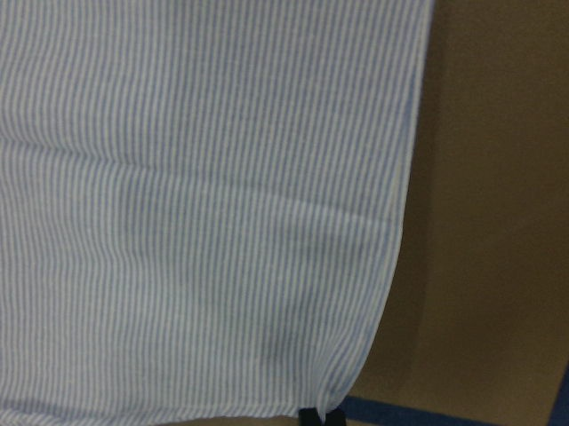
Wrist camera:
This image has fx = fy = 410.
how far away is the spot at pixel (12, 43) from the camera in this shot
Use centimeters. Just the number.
14.4

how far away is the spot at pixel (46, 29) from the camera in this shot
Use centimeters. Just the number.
14.3

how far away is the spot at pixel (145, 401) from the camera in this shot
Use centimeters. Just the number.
16.5

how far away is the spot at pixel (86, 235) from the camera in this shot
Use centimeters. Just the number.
15.4

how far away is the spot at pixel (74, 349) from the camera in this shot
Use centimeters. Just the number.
16.5

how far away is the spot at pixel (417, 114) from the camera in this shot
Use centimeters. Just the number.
13.6

